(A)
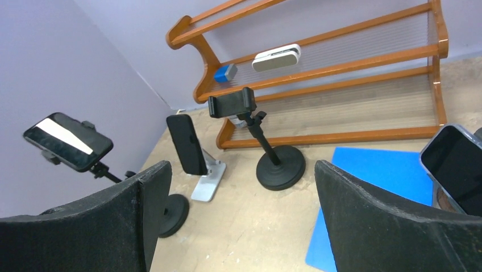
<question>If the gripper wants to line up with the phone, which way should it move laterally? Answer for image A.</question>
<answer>right</answer>
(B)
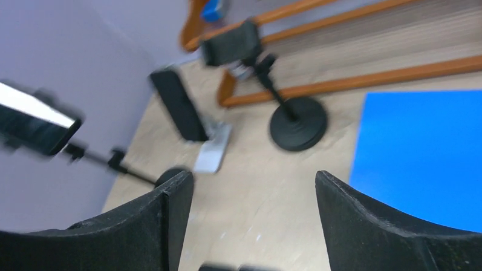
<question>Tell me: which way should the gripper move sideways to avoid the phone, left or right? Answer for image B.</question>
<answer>right</answer>
